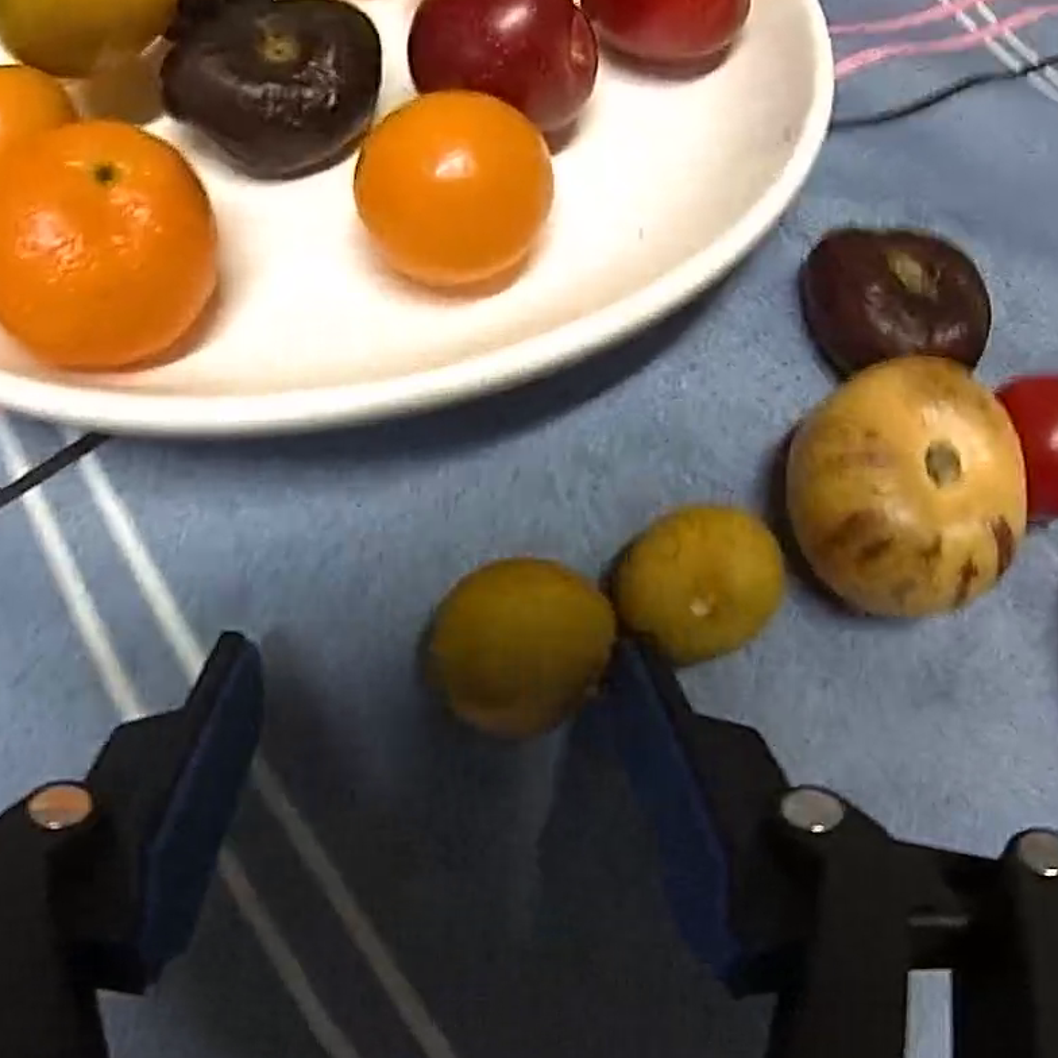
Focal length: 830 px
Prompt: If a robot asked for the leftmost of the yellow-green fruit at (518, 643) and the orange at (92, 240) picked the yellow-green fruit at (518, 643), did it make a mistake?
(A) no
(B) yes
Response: (B)

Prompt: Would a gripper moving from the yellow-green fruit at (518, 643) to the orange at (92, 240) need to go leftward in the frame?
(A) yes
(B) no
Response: (A)

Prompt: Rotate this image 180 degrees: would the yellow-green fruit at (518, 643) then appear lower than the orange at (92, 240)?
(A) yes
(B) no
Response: (B)

